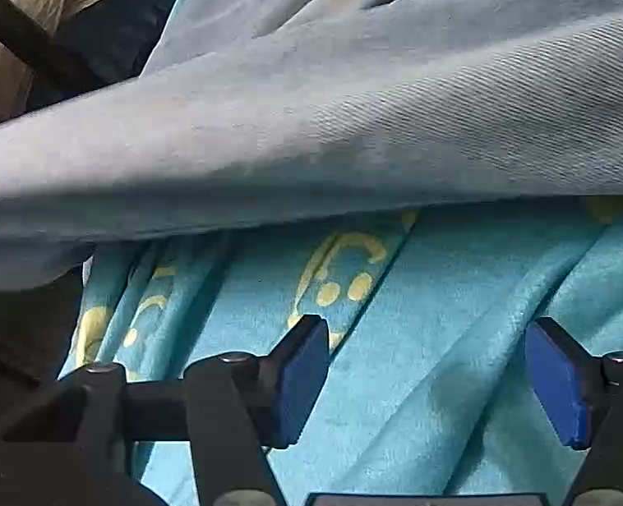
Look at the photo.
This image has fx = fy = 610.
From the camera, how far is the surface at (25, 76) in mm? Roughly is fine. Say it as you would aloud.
one thousand forty-four millimetres
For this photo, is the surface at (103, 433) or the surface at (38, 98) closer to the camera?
the surface at (103, 433)
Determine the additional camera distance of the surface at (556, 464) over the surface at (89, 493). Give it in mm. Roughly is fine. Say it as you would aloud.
one hundred two millimetres
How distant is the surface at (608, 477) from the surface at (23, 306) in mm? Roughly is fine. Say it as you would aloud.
one thousand seven hundred seven millimetres
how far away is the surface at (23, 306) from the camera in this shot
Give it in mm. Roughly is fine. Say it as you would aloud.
one thousand five hundred forty-seven millimetres
